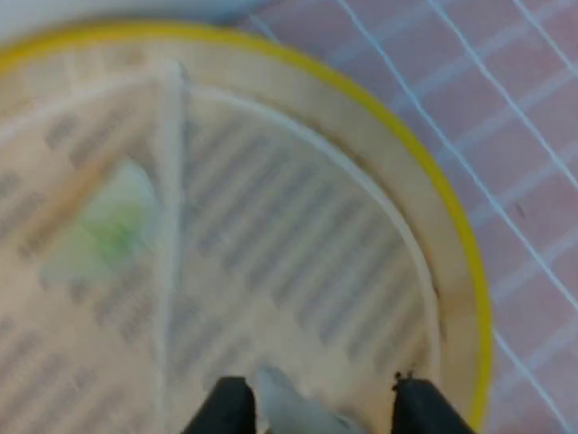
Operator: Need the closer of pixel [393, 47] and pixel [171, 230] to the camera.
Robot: Pixel [171, 230], I think.
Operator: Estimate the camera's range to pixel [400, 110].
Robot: About 35.9 cm.
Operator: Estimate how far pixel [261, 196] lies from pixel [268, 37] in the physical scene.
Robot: Just about 8.1 cm.
